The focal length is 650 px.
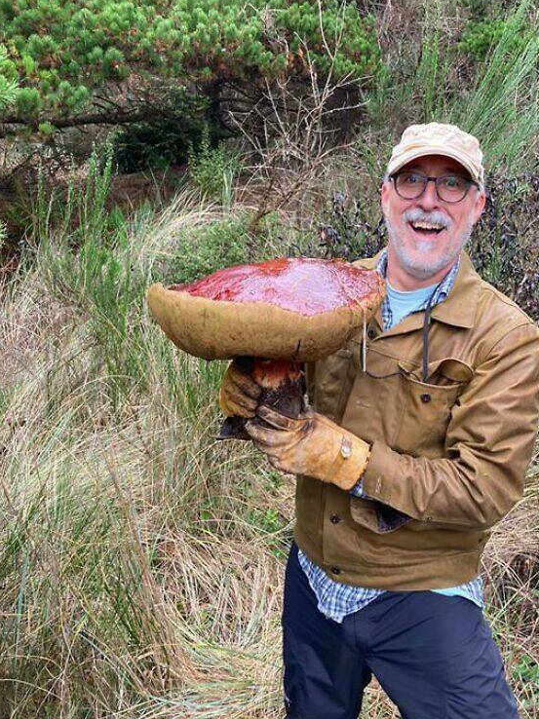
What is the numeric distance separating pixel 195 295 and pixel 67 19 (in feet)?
17.2

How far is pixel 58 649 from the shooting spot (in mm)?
2130

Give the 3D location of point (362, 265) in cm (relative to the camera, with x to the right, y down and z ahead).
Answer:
(27, -27, 183)

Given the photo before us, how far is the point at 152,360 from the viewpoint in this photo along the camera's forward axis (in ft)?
11.6

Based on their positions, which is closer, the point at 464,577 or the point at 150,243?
the point at 464,577

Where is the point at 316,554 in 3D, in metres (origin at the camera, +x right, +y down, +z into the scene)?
(0.12, 0.51, 1.70)

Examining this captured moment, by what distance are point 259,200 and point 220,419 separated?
10.00 feet

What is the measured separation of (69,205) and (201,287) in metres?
3.30

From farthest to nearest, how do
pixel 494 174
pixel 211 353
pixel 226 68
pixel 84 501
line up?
pixel 226 68 → pixel 494 174 → pixel 84 501 → pixel 211 353

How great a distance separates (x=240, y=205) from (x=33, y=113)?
1.85m

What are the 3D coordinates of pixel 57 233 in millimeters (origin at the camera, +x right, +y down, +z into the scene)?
(-1761, -1055, 5386)

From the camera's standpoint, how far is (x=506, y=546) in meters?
2.84

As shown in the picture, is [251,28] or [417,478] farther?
[251,28]

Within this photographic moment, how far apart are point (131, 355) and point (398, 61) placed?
14.0ft

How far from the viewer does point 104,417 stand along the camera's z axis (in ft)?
11.7

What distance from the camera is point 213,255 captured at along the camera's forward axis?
16.0 feet

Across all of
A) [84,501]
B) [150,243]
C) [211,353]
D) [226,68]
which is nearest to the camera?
[211,353]

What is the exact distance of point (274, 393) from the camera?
143 cm

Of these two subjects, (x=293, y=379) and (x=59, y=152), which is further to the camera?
(x=59, y=152)

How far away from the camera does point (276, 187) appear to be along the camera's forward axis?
5922 mm

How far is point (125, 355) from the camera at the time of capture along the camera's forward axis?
3739 mm

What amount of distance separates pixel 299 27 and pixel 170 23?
1.34m

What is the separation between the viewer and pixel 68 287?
4.37m
